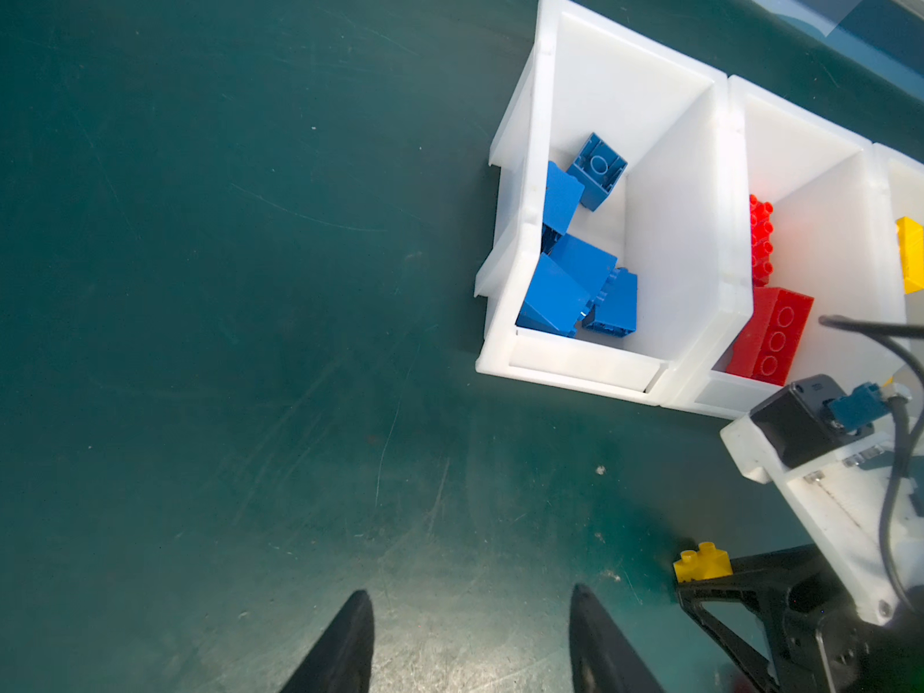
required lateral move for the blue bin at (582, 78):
right
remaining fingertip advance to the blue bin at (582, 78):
8 inches
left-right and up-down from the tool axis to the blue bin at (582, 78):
3 inches right; 5 inches up
